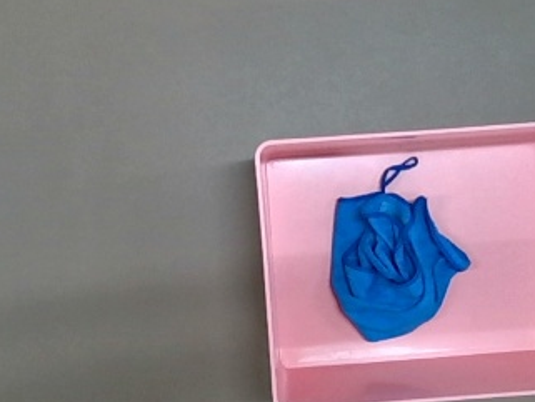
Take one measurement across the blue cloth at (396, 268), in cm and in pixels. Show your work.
True size ~ 14.1 cm
Endpoints: (359, 196), (425, 323)
Size in the image = sqrt((425 - 359)**2 + (323 - 196)**2) = 143 px
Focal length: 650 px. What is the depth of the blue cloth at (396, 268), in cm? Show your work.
Depth = focal length * true size / size in the image = 650 * 14.1 / 143 = 64.1 cm
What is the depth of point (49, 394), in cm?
67.2
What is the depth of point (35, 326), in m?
0.666
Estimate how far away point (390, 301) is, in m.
0.630
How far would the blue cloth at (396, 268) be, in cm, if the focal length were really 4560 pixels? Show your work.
Depth = focal length * true size / size in the image = 4560 * 14.1 / 143 = 449.6 cm
